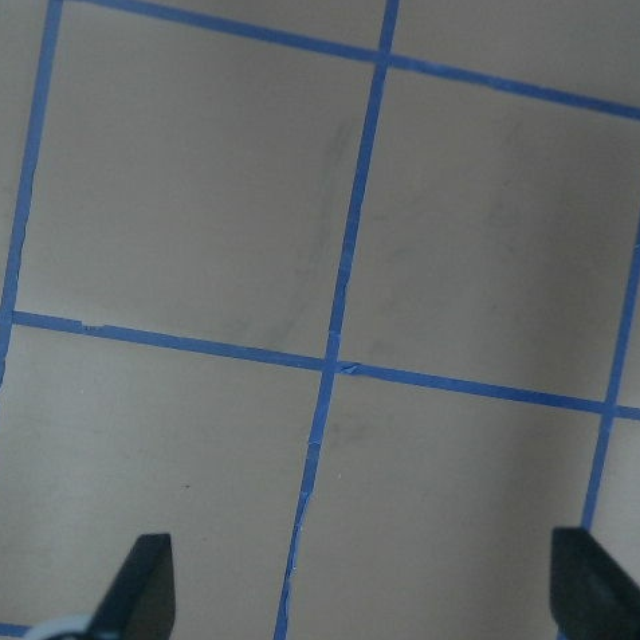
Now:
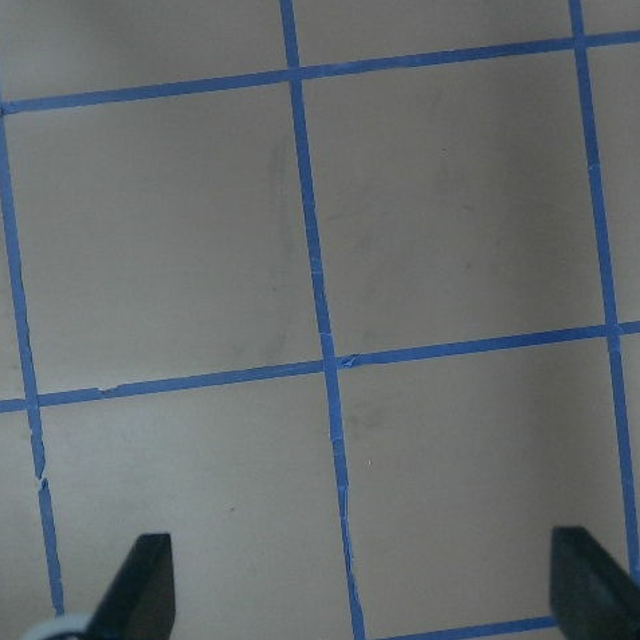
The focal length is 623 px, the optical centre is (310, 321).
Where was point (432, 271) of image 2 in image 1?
[458, 302]
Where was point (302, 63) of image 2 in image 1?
[393, 50]
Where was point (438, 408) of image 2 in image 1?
[422, 439]
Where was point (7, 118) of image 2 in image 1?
[67, 4]
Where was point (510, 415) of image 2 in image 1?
[490, 465]
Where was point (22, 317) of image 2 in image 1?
[20, 222]
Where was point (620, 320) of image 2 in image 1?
[619, 402]
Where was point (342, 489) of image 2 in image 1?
[305, 494]
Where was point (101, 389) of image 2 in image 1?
[84, 324]
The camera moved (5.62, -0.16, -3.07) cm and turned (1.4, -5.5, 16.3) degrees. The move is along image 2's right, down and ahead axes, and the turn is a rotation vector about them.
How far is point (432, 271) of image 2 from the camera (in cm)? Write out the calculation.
Match in image 1: (458, 302)
Lens distortion: small
Corrected for the turn = (458, 302) rotated by (-1.4, 5.5, -16.3) degrees = (512, 266)
Parallax in x = 512 - 432 = 80 px
Pixels from centre = 512 - 310 = 202 px
Depth = (focal length * move right - pixels from centre * move ahead) / parallax = (623 * 5.62 - 202 * (-3.07)) / 80 = (3501.26 - (-620.14)) / 80 = 4121.4 / 80 = 51.5 cm
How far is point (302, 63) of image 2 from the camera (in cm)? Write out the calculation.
Match in image 1: (393, 50)
Lens distortion: small
Corrected for the turn = (393, 50) rotated by (-1.4, 5.5, -16.3) degrees = (375, 44)
Parallax in x = 375 - 302 = 73 px
Pixels from centre = 375 - 310 = 65 px
Depth = (focal length * move right - pixels from centre * move ahead) / parallax = (623 * 5.62 - 65 * (-3.07)) / 73 = (3501.26 - (-199.55)) / 73 = 3700.81 / 73 = 50.7 cm
